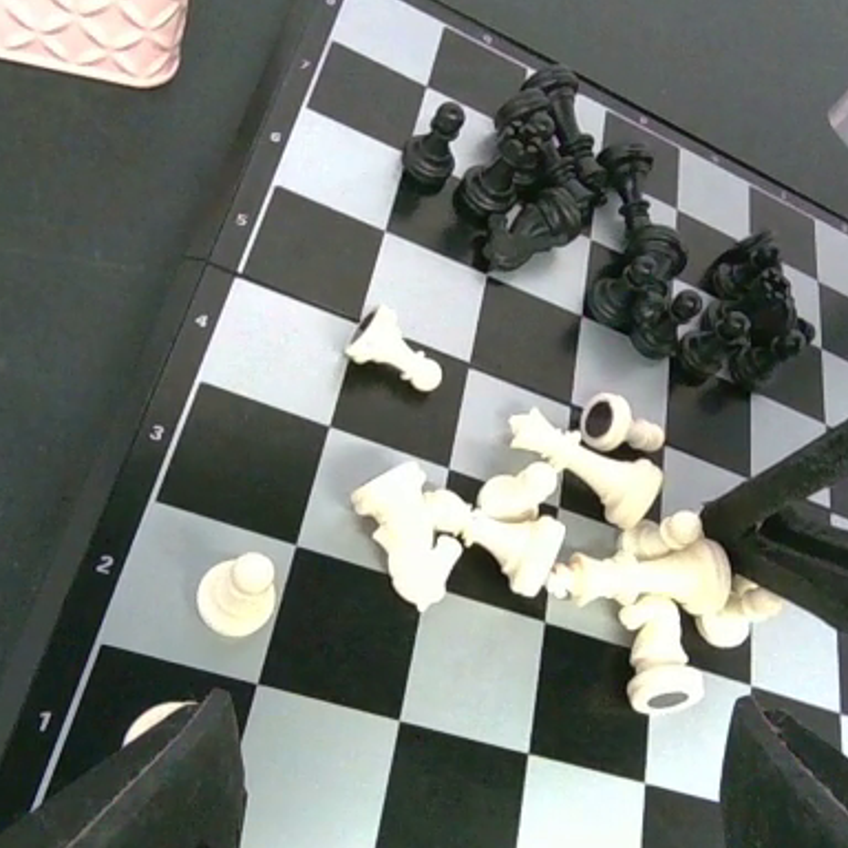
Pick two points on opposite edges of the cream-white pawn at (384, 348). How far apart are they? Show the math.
Real size ≈ 2.4 cm
Edge pixels: (360, 324), (429, 392)
Size in pixels = √((429 − 360)² + (392 − 324)²) = 97 px
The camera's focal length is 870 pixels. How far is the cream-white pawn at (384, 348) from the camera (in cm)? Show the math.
Distance = focal length × real size ÷ size in pixels = 870 × 2.4 ÷ 97 = 21.5 cm
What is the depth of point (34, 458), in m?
0.191
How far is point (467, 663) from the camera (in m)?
0.198
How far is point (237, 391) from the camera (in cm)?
20.2
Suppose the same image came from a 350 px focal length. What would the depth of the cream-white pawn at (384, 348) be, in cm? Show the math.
Distance = focal length × real size ÷ size in pixels = 350 × 2.4 ÷ 97 = 8.7 cm
